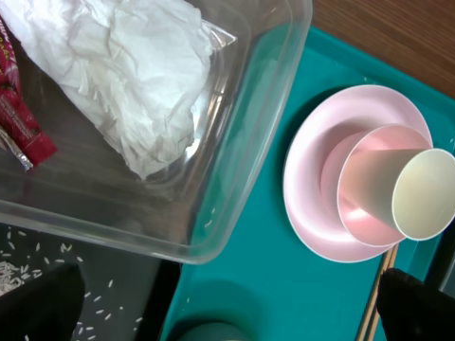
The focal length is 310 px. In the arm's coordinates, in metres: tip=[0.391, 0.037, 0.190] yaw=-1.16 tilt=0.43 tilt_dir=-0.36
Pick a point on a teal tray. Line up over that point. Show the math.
Teal tray: pixel (289, 295)
Where the gripper would land: (166, 177)
Gap right in the picture ≈ 0.131 m
Gap up in the picture ≈ -0.141 m
Picture right, in the arm's axes = (cos(yaw), sin(yaw)) = (cos(-1.16), sin(-1.16)) = (0.399, -0.917)
Picture up, in the arm's axes = (-sin(yaw), cos(yaw)) = (0.917, 0.399)
Move = gap right × picture right + gap up × picture up = 0.131 × (0.399, -0.917) + (-0.141) × (0.917, 0.399) = (-0.077, -0.176) m
New position = tip + move = (0.391, 0.037) + (-0.077, -0.176) = (0.314, -0.139) m
Distance to move = √((-0.077)² + (-0.176)²) = 0.192 m
Lined up to begin with (within 0.02 m)? 0.192 ≥ 0.02, so no
